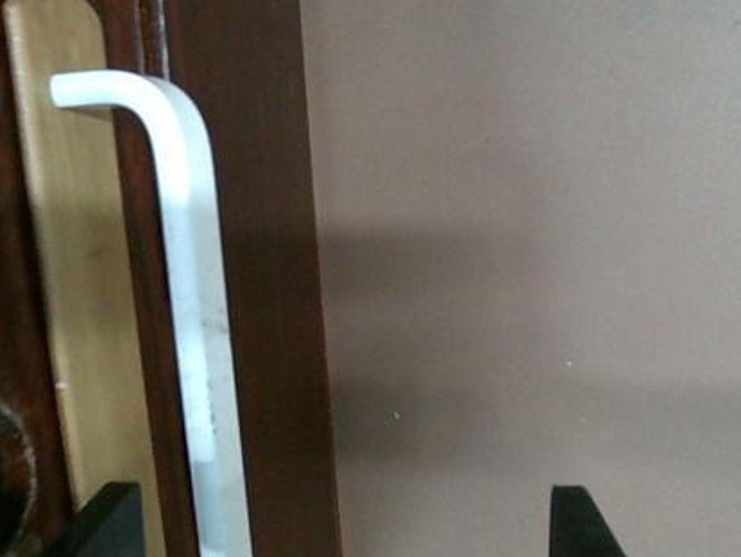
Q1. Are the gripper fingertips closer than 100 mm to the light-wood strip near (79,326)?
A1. yes

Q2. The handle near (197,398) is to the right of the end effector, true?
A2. no

